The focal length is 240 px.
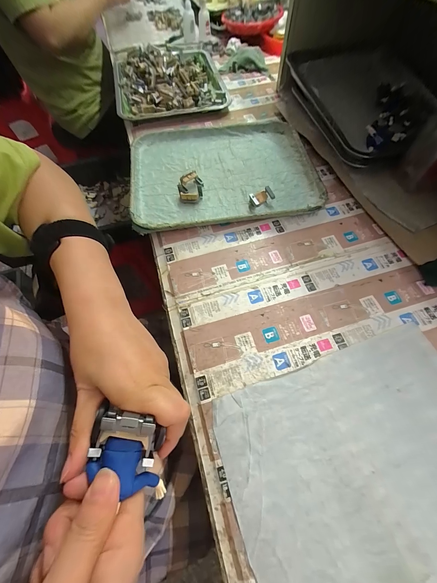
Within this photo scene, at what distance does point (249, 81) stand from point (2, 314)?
769 millimetres

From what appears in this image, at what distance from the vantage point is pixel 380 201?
0.418 m

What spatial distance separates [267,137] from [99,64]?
764 millimetres

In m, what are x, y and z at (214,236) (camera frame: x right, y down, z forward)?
(-0.007, -0.093, 0.402)

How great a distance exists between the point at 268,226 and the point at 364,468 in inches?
13.58

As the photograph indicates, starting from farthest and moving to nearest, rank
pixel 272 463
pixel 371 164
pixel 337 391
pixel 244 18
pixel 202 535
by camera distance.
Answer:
pixel 244 18 > pixel 371 164 > pixel 202 535 > pixel 337 391 > pixel 272 463

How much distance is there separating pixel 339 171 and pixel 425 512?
0.493 m

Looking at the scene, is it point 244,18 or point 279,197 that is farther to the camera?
point 244,18

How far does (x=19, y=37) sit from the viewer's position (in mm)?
691

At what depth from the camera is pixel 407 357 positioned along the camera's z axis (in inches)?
12.08

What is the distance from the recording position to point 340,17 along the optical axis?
0.597 meters

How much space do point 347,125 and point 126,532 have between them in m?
0.759

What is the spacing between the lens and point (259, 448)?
0.265 m

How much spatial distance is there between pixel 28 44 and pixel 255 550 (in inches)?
49.05

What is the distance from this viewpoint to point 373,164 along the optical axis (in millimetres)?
420

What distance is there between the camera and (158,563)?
313 millimetres

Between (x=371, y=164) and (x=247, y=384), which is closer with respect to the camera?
(x=247, y=384)

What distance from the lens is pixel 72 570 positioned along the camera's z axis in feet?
0.371

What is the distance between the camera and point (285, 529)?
237mm

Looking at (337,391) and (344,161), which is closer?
(337,391)

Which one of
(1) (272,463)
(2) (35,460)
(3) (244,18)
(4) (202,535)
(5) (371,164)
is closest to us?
(2) (35,460)

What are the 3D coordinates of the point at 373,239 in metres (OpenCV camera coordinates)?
(0.257, -0.086, 0.393)

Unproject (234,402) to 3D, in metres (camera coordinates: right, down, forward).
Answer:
(0.019, 0.134, 0.287)
